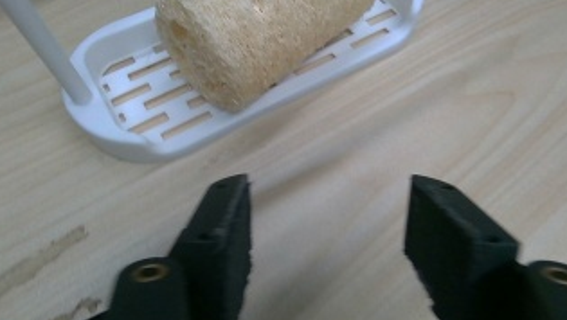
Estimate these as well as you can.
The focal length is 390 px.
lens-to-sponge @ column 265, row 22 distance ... 0.144 meters
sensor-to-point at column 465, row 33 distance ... 0.194 meters
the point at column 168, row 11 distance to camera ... 0.142 meters
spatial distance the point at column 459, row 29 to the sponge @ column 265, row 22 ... 0.108 meters
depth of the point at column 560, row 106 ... 0.173 meters
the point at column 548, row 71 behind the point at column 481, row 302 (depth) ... 0.112 meters
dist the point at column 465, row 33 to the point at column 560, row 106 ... 0.056 meters
